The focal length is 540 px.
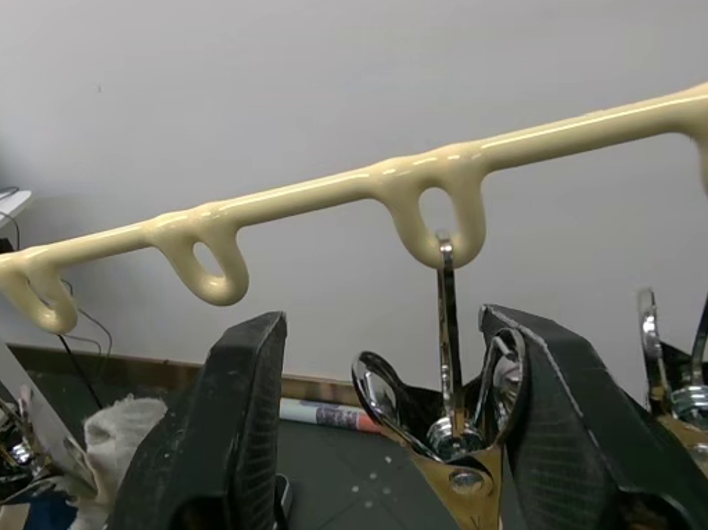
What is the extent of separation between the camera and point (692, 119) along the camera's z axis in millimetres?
93

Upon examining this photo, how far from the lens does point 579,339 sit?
81 millimetres

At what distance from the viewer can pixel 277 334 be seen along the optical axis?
95 mm

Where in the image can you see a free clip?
(455, 455)

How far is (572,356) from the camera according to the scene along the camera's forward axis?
7.7 cm

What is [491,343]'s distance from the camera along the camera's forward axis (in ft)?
0.322

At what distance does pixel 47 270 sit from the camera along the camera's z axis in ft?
0.424

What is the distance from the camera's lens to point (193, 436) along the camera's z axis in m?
0.065

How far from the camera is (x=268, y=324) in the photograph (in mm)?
91
